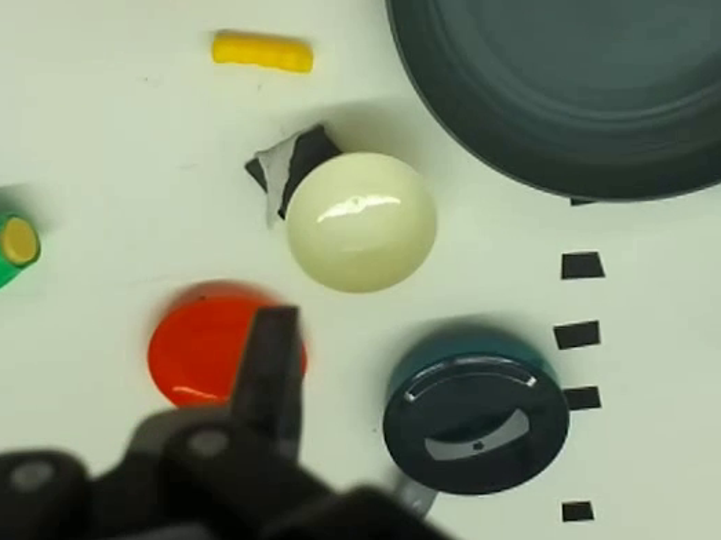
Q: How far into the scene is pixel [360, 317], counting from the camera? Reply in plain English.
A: Close to 627 mm.
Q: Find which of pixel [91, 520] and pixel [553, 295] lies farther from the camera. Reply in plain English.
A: Pixel [553, 295], it's more distant.
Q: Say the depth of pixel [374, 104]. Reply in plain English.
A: Roughly 549 mm from the viewpoint.
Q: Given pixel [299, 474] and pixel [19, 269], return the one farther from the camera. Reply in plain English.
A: Probably pixel [19, 269].
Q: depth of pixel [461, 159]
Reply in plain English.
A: Estimated at 568 mm.
